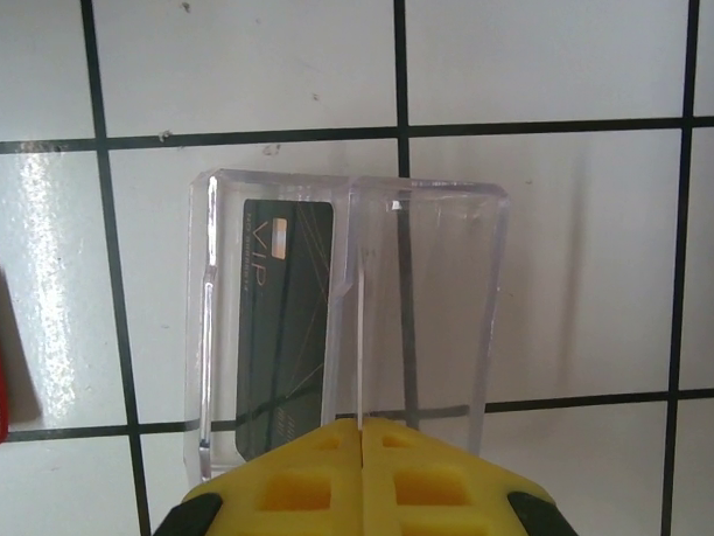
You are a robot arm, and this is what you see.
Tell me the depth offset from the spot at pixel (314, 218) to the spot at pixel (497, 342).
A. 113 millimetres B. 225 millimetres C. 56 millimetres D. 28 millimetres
D
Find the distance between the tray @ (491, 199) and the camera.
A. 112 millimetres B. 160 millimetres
B
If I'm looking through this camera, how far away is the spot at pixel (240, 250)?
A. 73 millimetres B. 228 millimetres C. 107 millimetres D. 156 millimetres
D
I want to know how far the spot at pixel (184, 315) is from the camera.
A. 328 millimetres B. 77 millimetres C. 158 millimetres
C
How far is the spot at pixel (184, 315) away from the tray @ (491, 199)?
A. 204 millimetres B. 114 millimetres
B
